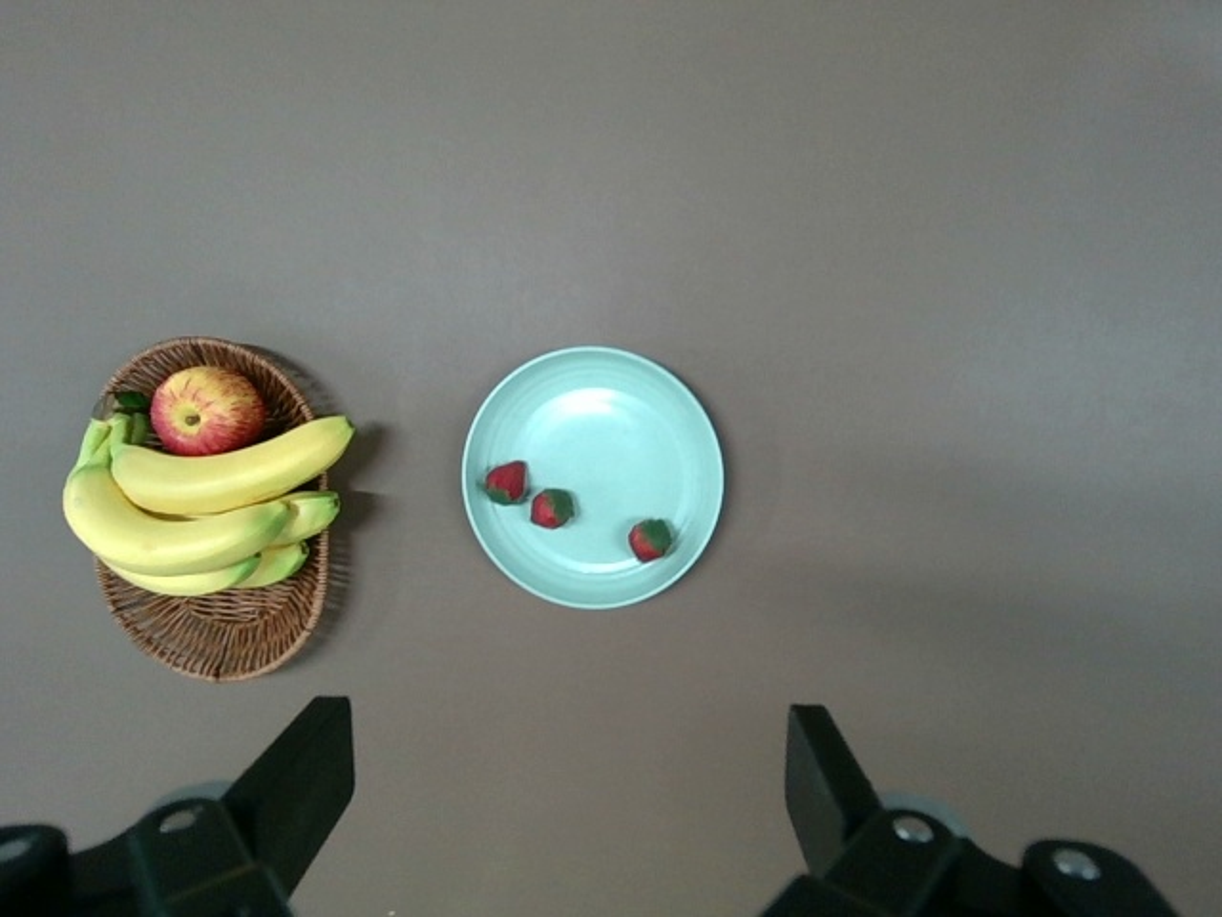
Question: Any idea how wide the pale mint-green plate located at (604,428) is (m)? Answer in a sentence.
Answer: The width of the pale mint-green plate located at (604,428) is 0.199 m.

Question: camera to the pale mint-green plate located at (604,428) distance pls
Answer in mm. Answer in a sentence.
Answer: In camera coordinates, the pale mint-green plate located at (604,428) has a depth of 576 mm.

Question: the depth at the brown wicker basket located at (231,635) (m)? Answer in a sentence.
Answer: In this image, the depth of the brown wicker basket located at (231,635) is roughly 0.629 m.

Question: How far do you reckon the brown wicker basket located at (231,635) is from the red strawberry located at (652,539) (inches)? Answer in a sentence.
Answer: In the real scene, the brown wicker basket located at (231,635) and the red strawberry located at (652,539) are separated by 14.7 in, point to point.

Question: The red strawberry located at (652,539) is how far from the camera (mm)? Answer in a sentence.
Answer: Relative to the camera, the red strawberry located at (652,539) sits at a depth of 554 mm.

